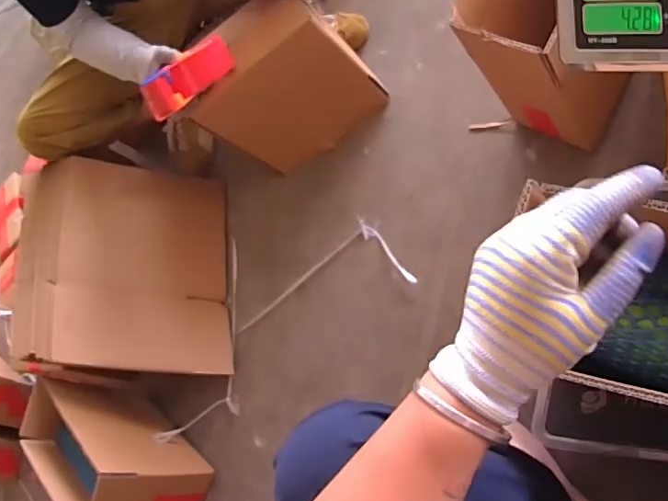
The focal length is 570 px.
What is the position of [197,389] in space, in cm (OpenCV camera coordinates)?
(-24.8, 25.0, 97.2)

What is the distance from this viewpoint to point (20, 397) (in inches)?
48.26

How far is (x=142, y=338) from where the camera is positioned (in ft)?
2.944

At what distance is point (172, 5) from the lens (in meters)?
0.920

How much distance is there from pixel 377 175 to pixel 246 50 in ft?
0.945

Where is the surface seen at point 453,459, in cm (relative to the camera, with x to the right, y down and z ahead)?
(5.8, 11.1, 27.8)

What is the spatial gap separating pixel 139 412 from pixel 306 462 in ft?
2.297

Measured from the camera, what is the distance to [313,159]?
37.84 inches

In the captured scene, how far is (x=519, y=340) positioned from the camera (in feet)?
0.864

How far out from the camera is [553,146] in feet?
2.478

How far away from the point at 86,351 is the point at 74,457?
229 millimetres

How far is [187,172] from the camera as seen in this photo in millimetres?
1115

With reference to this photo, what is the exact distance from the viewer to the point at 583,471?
25.64 inches

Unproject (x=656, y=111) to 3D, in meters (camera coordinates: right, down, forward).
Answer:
(0.447, -0.186, 0.678)

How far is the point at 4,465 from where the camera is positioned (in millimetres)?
1171
